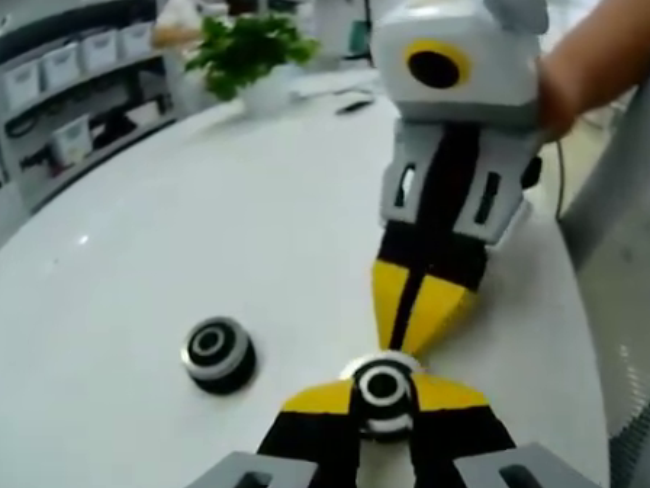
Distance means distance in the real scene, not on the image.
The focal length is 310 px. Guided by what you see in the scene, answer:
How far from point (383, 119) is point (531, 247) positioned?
425 millimetres

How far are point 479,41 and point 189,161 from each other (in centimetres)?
56.6

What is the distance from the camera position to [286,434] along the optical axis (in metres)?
0.08

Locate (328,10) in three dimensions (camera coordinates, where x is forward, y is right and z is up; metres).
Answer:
(3.950, -0.110, 3.731)

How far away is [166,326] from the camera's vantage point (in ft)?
0.66

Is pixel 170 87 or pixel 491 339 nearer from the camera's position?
pixel 491 339

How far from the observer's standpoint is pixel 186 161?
0.55 m

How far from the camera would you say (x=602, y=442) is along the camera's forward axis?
0.248 feet

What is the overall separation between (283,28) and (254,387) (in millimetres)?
805

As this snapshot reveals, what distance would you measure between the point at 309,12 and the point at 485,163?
15.882 feet

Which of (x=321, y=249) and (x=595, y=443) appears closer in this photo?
(x=595, y=443)

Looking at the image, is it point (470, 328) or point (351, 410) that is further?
point (470, 328)

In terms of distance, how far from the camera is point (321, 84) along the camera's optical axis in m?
1.14

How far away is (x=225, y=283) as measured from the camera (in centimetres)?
22.7

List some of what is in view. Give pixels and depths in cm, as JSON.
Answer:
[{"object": "potted plant", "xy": [243, 47], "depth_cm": 63.6}, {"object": "wheel", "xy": [385, 389], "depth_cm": 12.3}]

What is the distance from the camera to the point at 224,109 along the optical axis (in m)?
1.13

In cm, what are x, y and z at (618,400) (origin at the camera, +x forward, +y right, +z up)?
(48.3, 80.3, -46.5)

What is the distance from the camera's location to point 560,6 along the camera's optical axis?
2.48m
